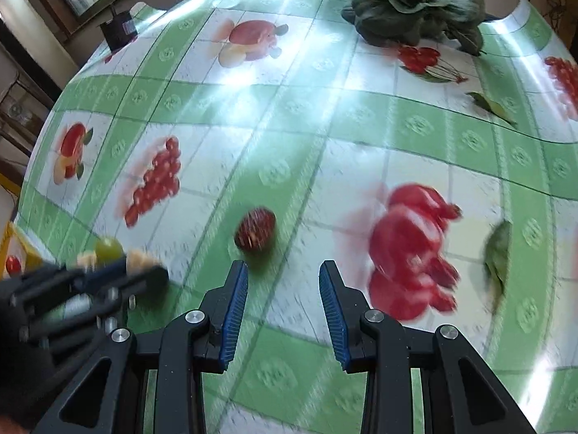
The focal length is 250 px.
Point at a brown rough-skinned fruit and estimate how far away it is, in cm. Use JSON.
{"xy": [255, 230], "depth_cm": 14.9}
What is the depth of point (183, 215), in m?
0.19
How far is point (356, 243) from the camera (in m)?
0.15
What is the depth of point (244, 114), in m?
0.22
